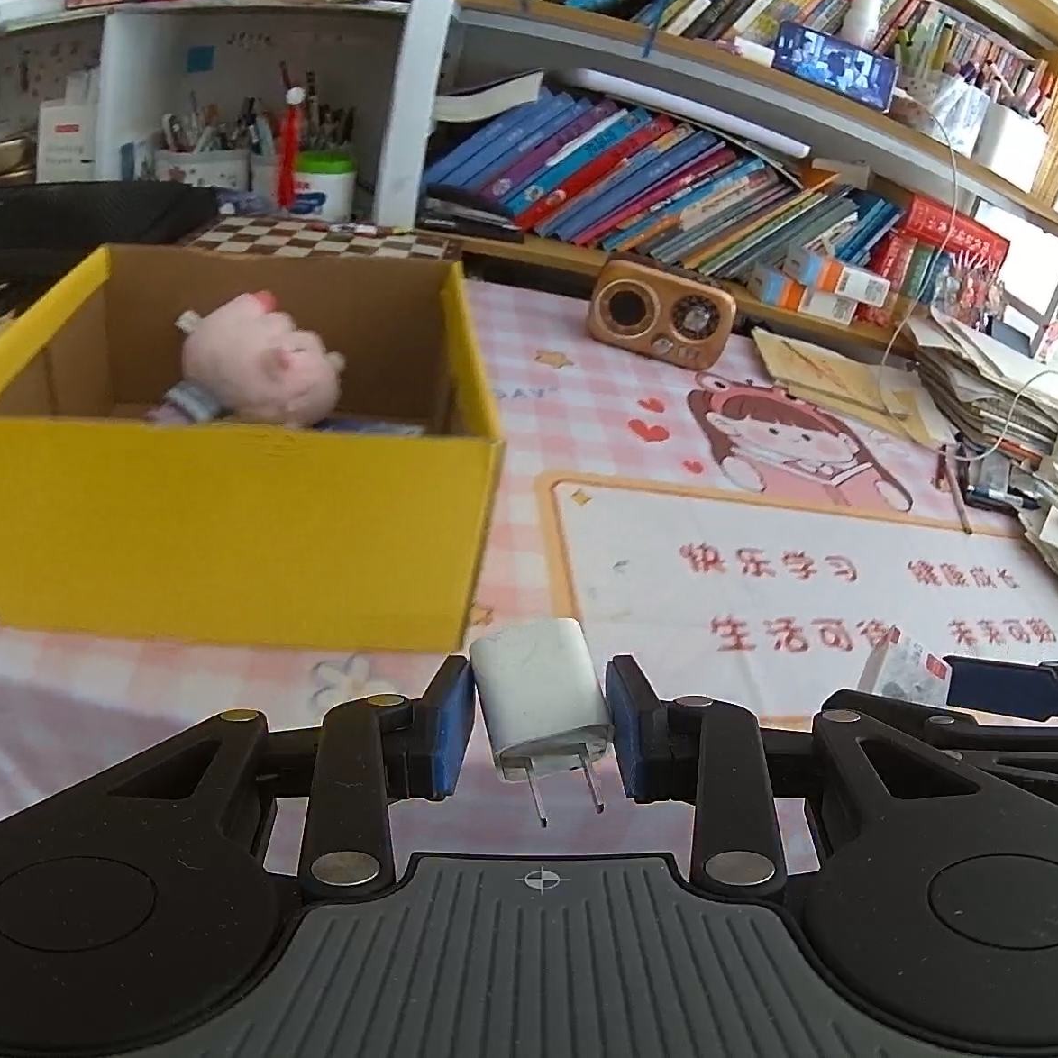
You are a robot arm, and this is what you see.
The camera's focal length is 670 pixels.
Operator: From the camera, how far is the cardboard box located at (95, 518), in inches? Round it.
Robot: 9 inches
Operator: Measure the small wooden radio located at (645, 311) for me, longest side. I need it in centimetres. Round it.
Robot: 14 centimetres
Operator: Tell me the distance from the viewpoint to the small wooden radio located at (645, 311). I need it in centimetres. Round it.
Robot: 62 centimetres
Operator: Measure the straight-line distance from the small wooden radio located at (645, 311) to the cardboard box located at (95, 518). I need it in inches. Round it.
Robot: 21 inches
